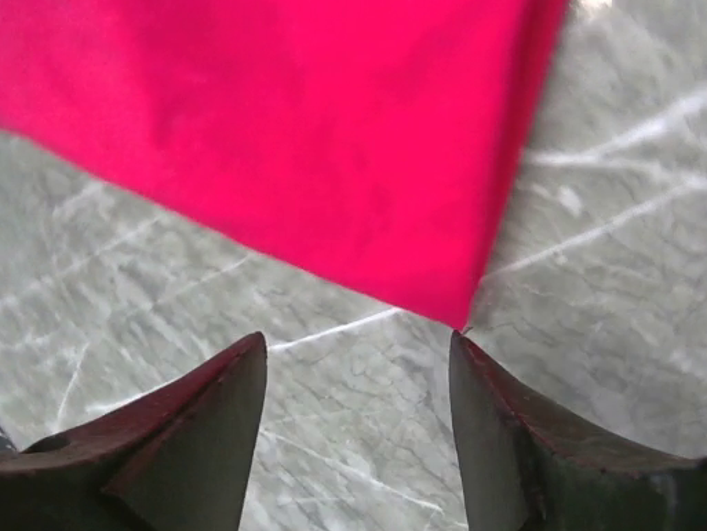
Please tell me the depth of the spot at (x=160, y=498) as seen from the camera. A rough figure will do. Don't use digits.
eight centimetres
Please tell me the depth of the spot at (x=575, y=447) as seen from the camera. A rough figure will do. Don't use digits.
seven centimetres
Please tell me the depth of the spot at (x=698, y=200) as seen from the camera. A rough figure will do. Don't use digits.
fifteen centimetres
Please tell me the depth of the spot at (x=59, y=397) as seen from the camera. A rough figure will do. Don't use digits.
thirty-four centimetres
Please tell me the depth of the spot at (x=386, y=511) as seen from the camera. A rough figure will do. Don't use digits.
twenty-three centimetres
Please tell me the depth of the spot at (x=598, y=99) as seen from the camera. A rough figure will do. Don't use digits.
fifteen centimetres
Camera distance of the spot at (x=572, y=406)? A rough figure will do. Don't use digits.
eighteen centimetres
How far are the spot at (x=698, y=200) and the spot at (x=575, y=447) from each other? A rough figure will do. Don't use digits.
eleven centimetres
